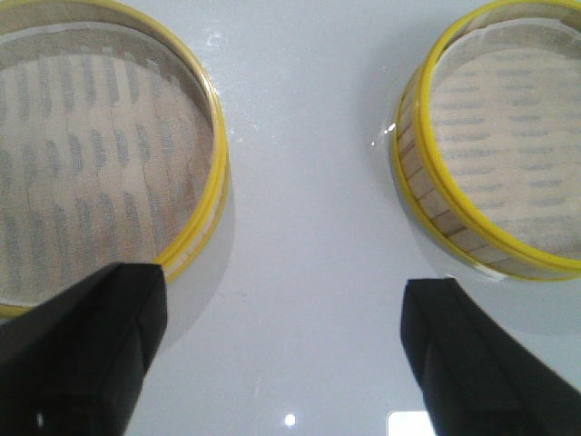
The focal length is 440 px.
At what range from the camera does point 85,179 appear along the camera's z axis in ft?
1.051

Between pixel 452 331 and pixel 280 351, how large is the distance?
10.15 inches

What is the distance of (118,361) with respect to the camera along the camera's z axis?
3.08 inches

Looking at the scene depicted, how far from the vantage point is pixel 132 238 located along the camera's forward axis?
1.025 feet

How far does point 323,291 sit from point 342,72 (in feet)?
0.629

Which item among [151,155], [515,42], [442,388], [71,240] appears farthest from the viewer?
[515,42]

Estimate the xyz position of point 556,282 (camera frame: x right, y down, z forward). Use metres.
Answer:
(0.212, 0.067, 0.359)

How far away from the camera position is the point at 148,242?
313 millimetres

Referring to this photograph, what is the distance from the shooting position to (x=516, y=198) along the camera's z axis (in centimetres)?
34.3

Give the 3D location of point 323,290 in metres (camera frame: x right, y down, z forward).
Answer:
(0.025, 0.071, 0.343)

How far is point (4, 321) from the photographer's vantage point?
26.1cm

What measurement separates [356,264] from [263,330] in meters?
0.087

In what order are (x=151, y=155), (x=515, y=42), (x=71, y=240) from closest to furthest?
1. (x=71, y=240)
2. (x=151, y=155)
3. (x=515, y=42)

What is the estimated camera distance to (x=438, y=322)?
9.0 centimetres

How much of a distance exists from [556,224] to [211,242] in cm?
26.2

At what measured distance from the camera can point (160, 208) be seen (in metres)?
0.320

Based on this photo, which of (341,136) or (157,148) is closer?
(157,148)

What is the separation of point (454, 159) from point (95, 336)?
315mm

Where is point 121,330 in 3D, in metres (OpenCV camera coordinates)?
(-0.032, 0.025, 0.084)

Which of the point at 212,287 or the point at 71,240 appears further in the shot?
the point at 212,287

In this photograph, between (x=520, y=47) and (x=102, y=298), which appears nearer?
(x=102, y=298)

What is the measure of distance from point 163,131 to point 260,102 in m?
0.088

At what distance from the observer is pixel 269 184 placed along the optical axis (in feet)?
1.185
